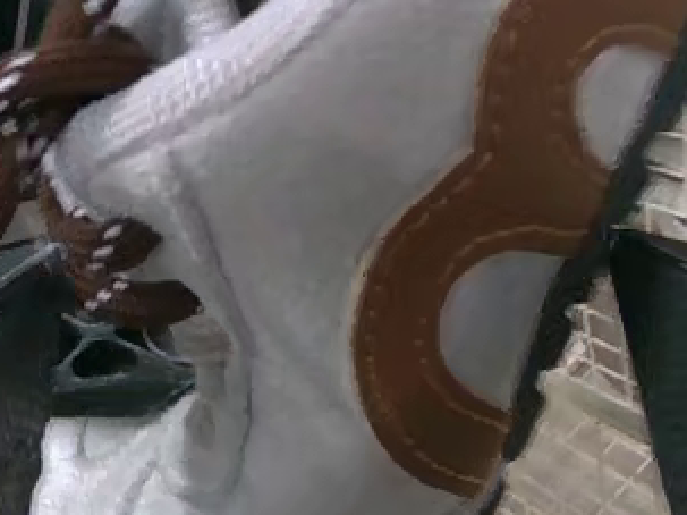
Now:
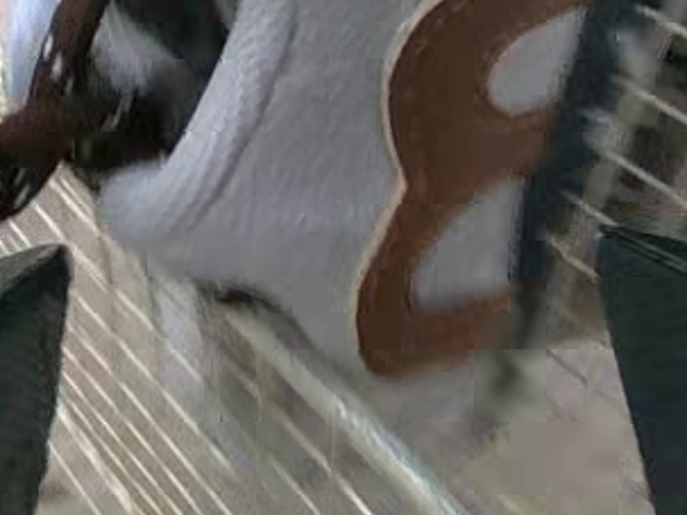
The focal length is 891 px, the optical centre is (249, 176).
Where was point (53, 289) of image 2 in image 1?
on the gripper
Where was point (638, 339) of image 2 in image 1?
on the gripper
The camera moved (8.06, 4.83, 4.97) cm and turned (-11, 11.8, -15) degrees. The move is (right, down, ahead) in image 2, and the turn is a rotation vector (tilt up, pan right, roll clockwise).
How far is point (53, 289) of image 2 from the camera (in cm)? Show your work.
In image 1: it moves with the camera, so can't triangulate
Depth ≈ 8.9 cm
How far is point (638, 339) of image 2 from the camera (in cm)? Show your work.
In image 1: it moves with the camera, so can't triangulate
Depth ≈ 8.8 cm
